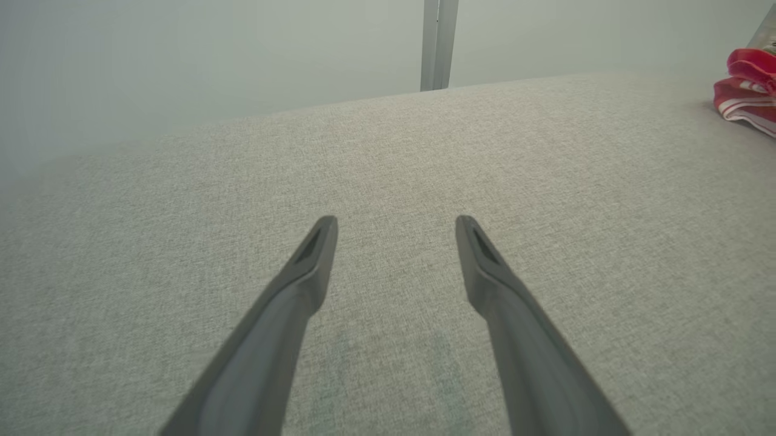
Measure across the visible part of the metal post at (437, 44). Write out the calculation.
Physical span ≈ 6.9 cm
Opposite edges: (422, 44), (453, 46)
Span in pixels = √((453 − 422)² + (46 − 44)²) = 31 px
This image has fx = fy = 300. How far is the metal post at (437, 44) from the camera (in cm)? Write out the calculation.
Depth = focal length × physical span ÷ span in pixels = 300 × 6.9 ÷ 31 = 66.8 cm
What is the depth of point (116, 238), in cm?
19.1
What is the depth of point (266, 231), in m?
0.191
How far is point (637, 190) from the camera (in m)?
0.213
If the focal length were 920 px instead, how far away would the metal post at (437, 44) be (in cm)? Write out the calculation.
Depth = focal length × physical span ÷ span in pixels = 920 × 6.9 ÷ 31 = 204.8 cm
